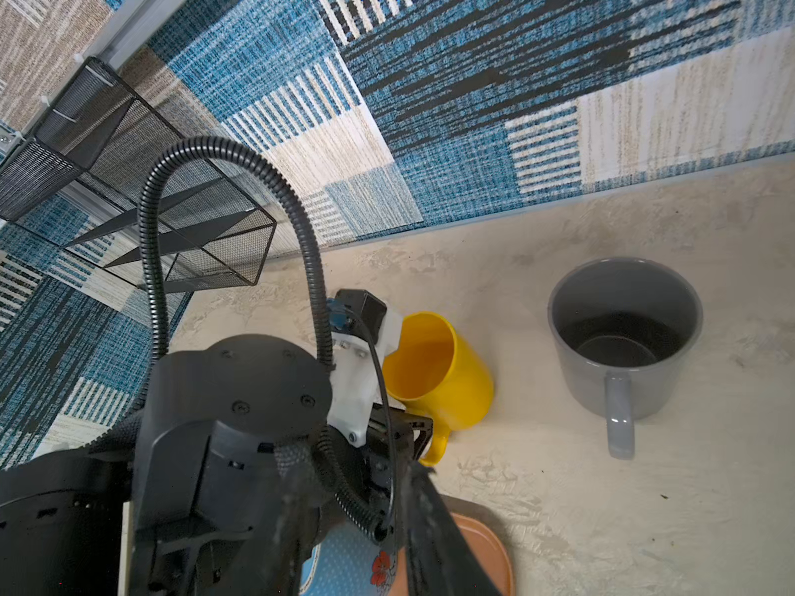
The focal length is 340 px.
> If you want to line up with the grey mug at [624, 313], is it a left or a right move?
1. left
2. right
2.
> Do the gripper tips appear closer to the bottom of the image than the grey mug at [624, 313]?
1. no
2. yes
2.
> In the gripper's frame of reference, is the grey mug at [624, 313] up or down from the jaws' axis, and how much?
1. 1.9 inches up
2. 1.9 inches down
2.
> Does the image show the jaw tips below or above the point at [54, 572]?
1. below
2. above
2.
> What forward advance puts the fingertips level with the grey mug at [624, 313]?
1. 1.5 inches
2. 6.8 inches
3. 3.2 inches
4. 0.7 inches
2.
